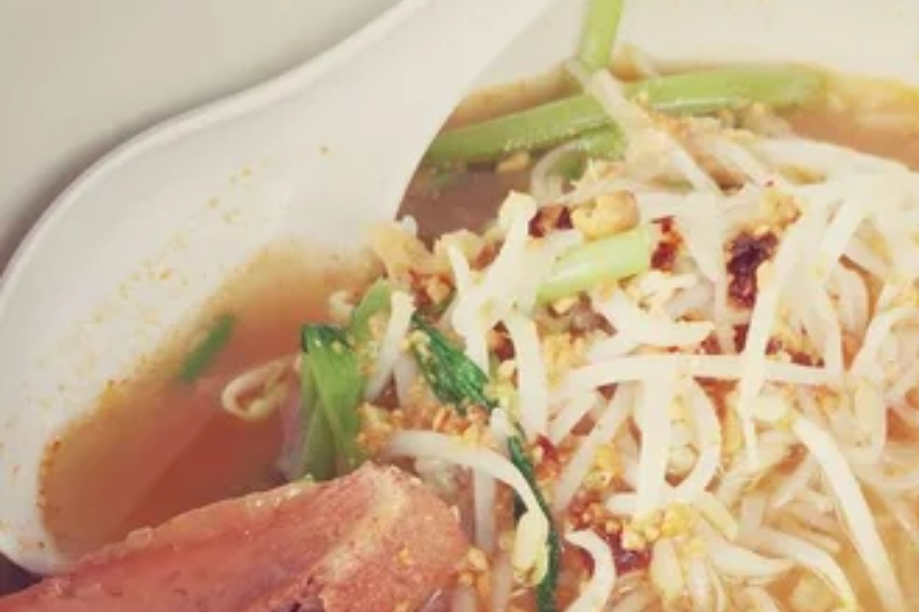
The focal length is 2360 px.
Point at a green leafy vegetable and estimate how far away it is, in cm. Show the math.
Position in the image: (649, 93)
Opposite edges: (428, 149), (822, 74)
Apparent size = √((822 − 428)² + (149 − 74)²) = 401 px
Physical size ≈ 5.1 cm
Depth = focal length × physical size ÷ apparent size = 2360 × 5.1 ÷ 401 = 30.0 cm
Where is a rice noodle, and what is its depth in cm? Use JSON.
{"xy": [755, 414], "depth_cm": 26.1}
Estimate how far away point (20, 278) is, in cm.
25.5
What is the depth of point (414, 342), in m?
0.264
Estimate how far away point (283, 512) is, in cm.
24.0
